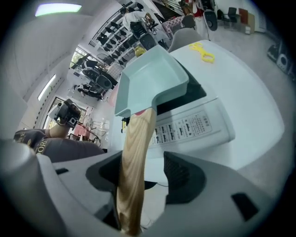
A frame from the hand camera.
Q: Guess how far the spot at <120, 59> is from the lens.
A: That's 7.7 feet.
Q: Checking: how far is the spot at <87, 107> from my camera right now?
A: That's 12.0 feet.
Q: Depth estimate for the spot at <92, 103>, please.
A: I'd say 12.4 feet.
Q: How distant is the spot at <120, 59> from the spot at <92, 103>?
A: approx 10.5 feet
